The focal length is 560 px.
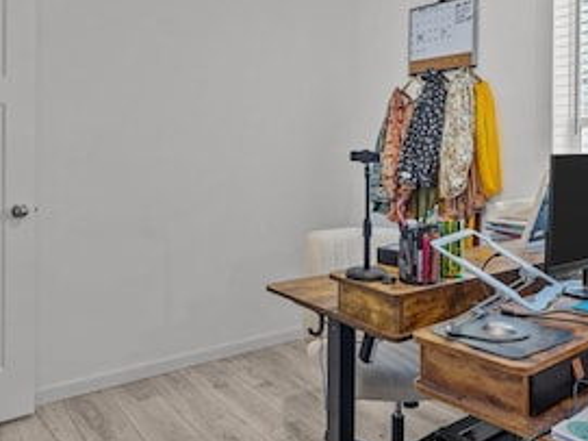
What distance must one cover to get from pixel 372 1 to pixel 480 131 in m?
1.39

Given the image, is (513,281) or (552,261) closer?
(552,261)

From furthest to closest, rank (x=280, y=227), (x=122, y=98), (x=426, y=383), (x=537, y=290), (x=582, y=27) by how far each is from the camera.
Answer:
(x=280, y=227), (x=122, y=98), (x=582, y=27), (x=537, y=290), (x=426, y=383)

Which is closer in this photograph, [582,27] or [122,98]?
[582,27]

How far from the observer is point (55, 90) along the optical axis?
2872mm

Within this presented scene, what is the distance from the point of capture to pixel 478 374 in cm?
124

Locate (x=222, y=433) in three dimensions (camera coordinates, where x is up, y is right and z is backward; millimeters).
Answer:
(-940, -309, -2712)

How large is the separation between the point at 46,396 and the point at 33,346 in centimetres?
31

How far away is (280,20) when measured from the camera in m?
3.58

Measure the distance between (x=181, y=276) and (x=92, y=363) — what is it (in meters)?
0.63

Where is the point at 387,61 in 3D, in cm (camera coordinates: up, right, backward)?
(110, 65, -368)

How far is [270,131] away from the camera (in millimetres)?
3643

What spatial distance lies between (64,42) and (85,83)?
0.76ft

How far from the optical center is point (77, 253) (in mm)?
3040

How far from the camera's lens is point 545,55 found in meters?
2.71

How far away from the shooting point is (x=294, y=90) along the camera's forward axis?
3.71 metres

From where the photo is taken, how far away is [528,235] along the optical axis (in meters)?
1.90

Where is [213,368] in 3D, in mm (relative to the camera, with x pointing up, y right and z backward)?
(-836, -453, -3459)

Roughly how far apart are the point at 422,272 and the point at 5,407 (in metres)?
2.23

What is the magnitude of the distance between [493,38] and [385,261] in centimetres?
185

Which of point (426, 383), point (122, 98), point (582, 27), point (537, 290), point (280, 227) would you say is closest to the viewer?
point (426, 383)

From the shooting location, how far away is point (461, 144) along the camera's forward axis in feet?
10.00
